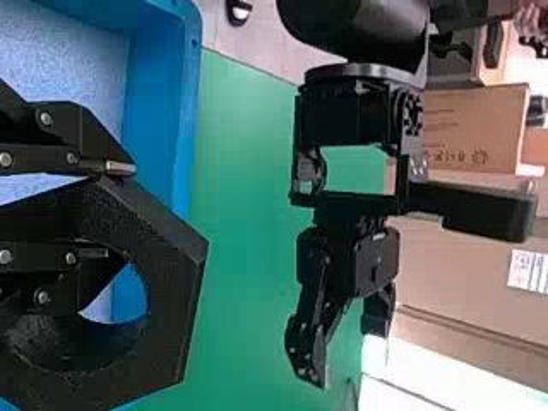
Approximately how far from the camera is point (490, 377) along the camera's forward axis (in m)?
2.038

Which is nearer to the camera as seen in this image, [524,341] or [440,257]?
[524,341]

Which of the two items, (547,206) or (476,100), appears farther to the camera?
(476,100)

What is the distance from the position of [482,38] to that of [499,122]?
0.526 meters

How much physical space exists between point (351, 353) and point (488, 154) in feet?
6.165

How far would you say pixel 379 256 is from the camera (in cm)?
29.1

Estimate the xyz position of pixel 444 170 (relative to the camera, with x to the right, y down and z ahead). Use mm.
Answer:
(1137, -234, 2437)

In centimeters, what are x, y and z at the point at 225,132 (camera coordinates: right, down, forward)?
(-7.0, -10.5, 53.8)

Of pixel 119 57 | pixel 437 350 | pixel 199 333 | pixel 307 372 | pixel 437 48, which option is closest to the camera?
pixel 307 372

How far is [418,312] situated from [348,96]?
2.313 meters

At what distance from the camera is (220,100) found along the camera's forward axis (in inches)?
20.63

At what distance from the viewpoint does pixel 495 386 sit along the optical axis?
2024mm

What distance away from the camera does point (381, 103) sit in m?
0.273

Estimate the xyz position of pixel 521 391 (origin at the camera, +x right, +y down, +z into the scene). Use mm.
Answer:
(1351, 1016, 1956)

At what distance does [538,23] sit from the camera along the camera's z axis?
81.7cm

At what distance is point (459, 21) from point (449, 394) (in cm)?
218.2

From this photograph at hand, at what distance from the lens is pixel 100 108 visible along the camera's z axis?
14.65 inches

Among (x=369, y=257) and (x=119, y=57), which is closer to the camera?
(x=369, y=257)

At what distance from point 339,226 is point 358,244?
2.4 cm

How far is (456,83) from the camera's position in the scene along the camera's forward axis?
2.414m

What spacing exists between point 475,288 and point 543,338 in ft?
1.298

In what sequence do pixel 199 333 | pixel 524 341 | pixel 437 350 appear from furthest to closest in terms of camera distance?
1. pixel 437 350
2. pixel 524 341
3. pixel 199 333

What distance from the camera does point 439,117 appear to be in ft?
8.246
